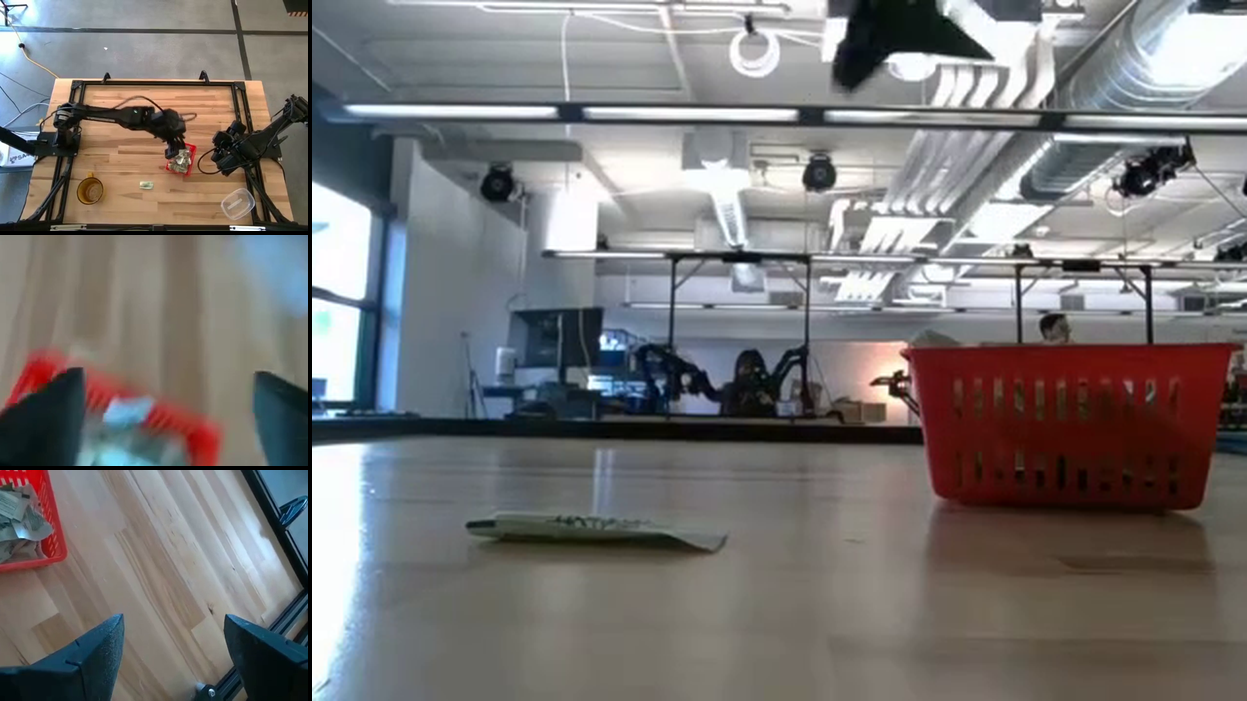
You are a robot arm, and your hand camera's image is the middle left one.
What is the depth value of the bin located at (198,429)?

31.2 cm

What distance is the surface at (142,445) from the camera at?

29.7 cm

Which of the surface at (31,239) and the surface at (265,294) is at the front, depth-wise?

the surface at (31,239)

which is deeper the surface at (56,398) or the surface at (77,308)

the surface at (77,308)

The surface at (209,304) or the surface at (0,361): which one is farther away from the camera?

the surface at (209,304)

